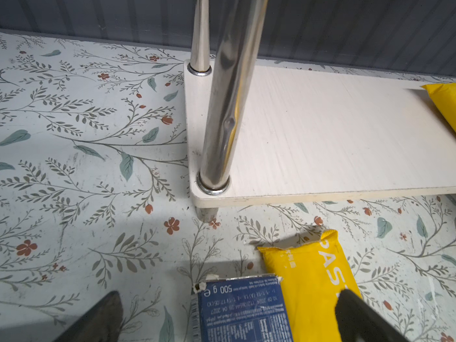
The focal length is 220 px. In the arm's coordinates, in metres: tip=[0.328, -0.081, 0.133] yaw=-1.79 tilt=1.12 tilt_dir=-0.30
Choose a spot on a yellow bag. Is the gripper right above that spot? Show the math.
Yellow bag: pixel (312, 267)
Where the gripper would land: (209, 322)
Gap right in the picture ≈ 0.095 m
Gap up in the picture ≈ 0.043 m
Picture right, in the arm's axes = (cos(yaw), sin(yaw)) = (cos(-1.79), sin(-1.79)) = (-0.217, -0.976)
Picture up, in the arm's axes = (-sin(yaw), cos(yaw)) = (0.976, -0.217)
Move = gap right × picture right + gap up × picture up = 0.095 × (-0.217, -0.976) + 0.043 × (0.976, -0.217) = (0.021, -0.102) m
Goal = tip + move = (0.328, -0.081) + (0.021, -0.102) = (0.349, -0.183) m
Length of the move = √(0.021² + (-0.102)²) = 0.104 m
Lined up (within 0.02 m)? 0.104 ≥ 0.02, so no
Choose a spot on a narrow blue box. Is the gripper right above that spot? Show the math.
Narrow blue box: pixel (240, 322)
Where the gripper would land: (209, 322)
Gap right in the picture ≈ 0.025 m
Gap up in the picture ≈ 0.000 m
Picture right, in the arm's axes = (cos(yaw), sin(yaw)) = (cos(-1.79), sin(-1.79)) = (-0.217, -0.976)
Picture up, in the arm's axes = (-sin(yaw), cos(yaw)) = (0.976, -0.217)
Move = gap right × picture right + gap up × picture up = 0.025 × (-0.217, -0.976) + 0.000 × (0.976, -0.217) = (-0.005, -0.024) m
Goal = tip + move = (0.328, -0.081) + (-0.005, -0.024) = (0.323, -0.105) m
Length of the move = √((-0.005)² + (-0.024)²) = 0.025 m
Lined up (within 0.02 m)? 0.025 ≥ 0.02, so no
